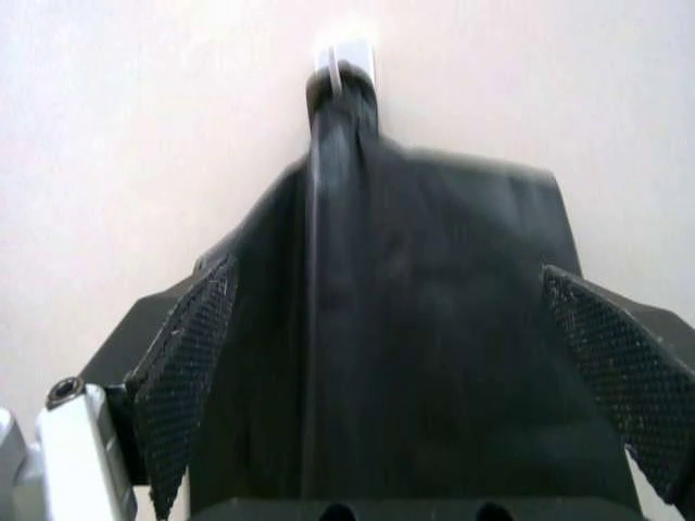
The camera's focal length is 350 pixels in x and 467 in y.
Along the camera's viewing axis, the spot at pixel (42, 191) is 39 centimetres out.
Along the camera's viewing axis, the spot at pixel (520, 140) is 26 centimetres out.
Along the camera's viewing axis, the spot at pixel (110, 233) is 36 centimetres out.
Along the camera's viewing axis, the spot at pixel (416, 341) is 21 centimetres out.
